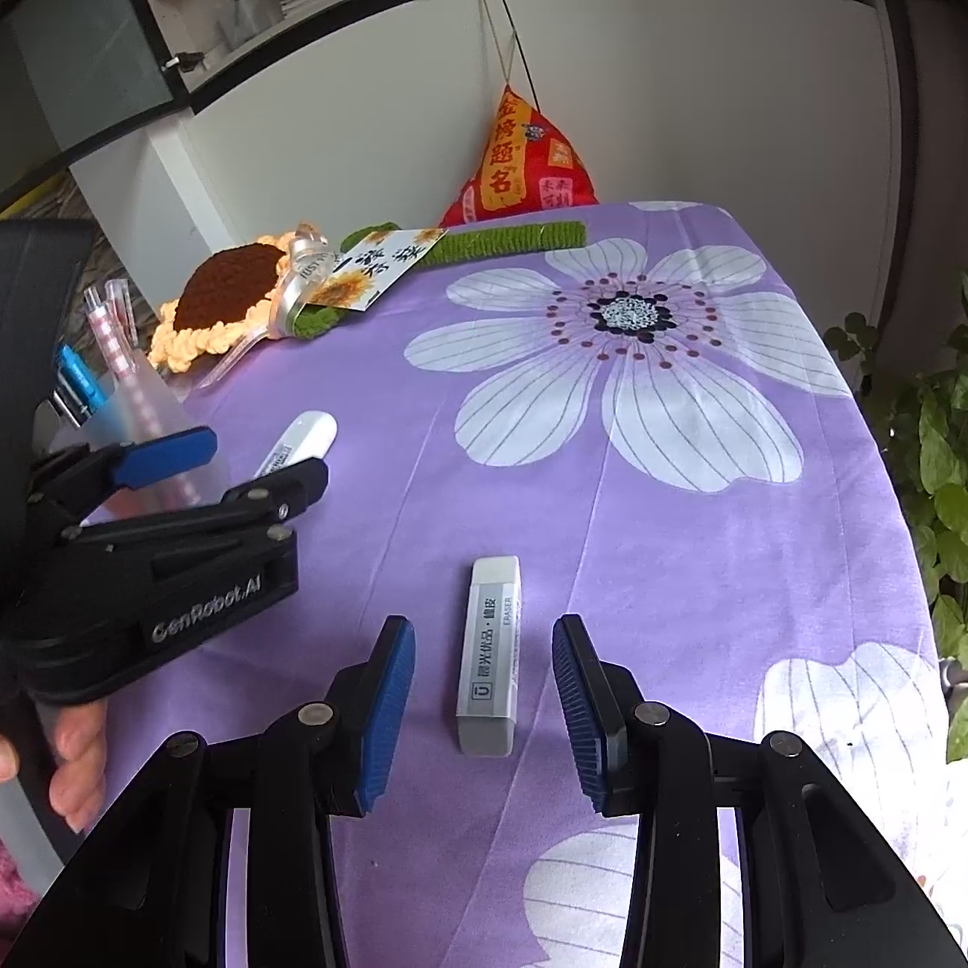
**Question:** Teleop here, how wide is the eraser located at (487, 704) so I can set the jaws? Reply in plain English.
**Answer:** The true width of the eraser located at (487, 704) is 1.7 centimetres.

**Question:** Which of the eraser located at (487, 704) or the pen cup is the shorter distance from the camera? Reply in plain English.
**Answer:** Of the eraser located at (487, 704) and the pen cup, the shallower in depth is the eraser.

